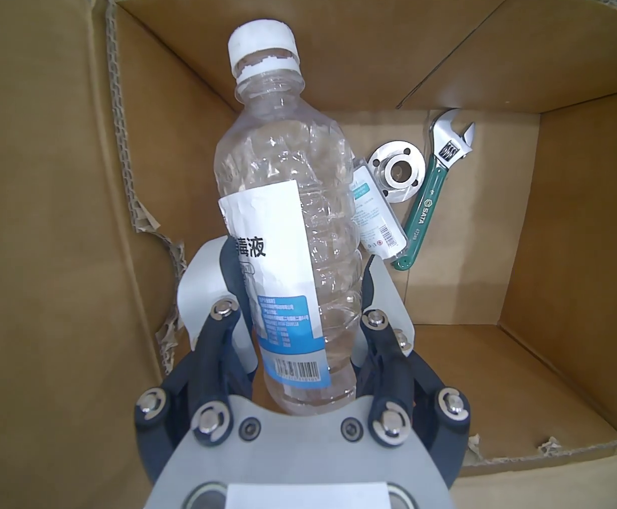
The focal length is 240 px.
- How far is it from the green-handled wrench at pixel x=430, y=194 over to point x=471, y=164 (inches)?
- 1.9 in
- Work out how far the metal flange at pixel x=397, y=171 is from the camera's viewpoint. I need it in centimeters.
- 23.0 cm
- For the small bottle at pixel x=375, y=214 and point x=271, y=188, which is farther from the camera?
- the small bottle at pixel x=375, y=214
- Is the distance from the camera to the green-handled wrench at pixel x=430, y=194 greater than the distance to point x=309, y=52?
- yes
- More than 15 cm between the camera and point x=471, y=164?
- yes
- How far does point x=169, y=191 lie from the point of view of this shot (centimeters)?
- 12.9 cm
